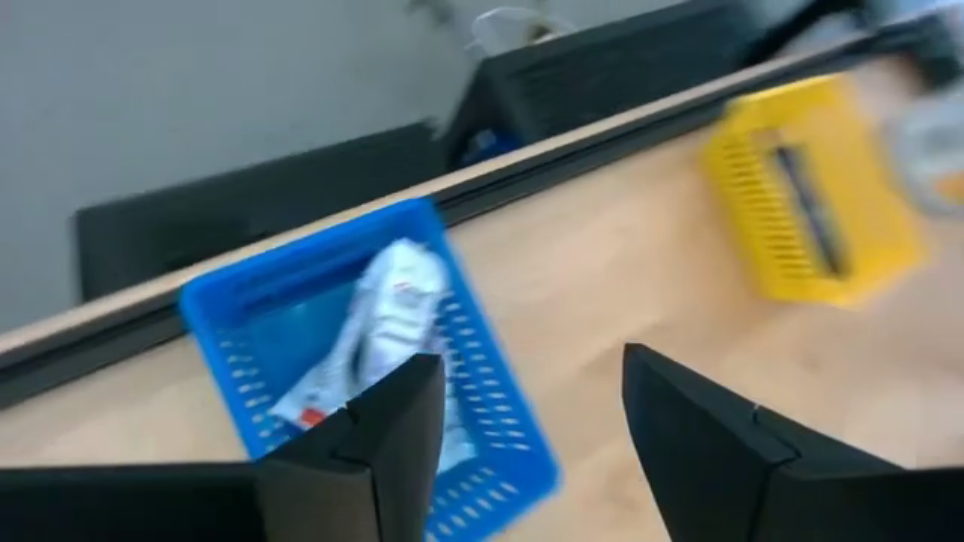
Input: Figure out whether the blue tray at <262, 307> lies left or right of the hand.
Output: left
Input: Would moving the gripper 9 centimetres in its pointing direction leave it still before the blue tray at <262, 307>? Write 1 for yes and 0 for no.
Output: 1
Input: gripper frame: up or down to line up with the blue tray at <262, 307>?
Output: down
